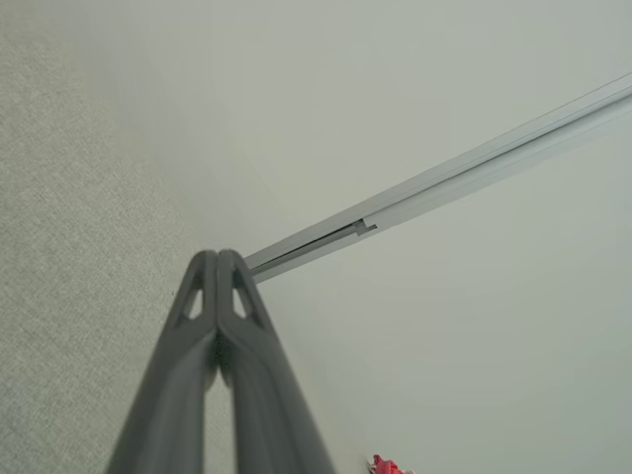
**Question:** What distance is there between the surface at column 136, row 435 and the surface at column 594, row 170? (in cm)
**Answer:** 83.6 centimetres

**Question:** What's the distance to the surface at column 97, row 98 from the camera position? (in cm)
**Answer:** 35.7 centimetres

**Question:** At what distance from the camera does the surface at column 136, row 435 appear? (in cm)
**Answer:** 5.7 centimetres

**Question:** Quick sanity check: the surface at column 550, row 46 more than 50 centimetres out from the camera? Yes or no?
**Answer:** Yes

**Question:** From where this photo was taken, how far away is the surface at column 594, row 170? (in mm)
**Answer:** 747 millimetres

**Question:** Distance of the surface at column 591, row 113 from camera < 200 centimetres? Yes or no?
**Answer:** Yes

